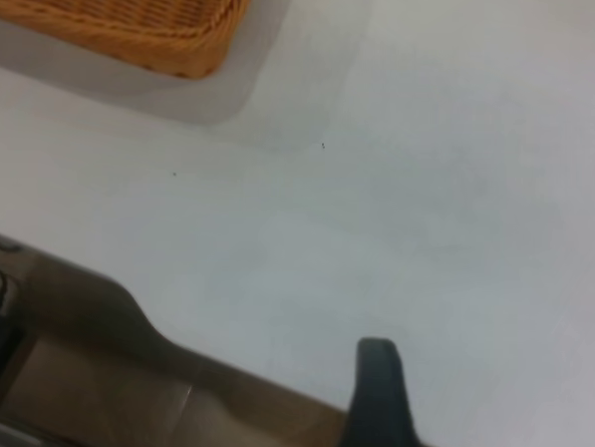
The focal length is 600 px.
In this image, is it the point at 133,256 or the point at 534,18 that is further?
the point at 534,18

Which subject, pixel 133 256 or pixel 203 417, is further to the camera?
pixel 203 417

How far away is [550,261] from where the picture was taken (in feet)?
1.41

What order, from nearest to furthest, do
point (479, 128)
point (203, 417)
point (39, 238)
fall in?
point (39, 238), point (479, 128), point (203, 417)

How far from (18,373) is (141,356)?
0.776 ft

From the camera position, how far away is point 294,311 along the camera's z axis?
1.332ft

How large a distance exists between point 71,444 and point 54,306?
27.1 cm

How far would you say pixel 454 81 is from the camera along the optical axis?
471 mm

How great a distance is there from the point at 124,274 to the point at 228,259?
0.07 m

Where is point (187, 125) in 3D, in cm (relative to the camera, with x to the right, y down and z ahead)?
(-8.0, -7.2, 44.3)

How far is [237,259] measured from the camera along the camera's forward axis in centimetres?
41.4

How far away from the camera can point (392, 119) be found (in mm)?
457

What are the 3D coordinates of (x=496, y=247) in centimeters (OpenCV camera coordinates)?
(14.0, 1.7, 43.1)

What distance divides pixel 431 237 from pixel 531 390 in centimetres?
11.9

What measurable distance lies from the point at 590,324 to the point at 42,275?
110.6 centimetres

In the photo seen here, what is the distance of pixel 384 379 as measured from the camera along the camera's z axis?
0.346ft

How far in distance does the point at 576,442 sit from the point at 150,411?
3.086 ft

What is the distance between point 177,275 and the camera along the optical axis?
0.41 meters

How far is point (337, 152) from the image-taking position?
1.462ft

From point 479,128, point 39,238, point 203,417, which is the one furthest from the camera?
point 203,417

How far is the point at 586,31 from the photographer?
19.45 inches

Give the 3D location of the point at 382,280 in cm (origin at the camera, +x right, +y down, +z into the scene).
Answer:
(5.8, 3.9, 41.7)

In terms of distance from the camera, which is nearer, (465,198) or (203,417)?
(465,198)
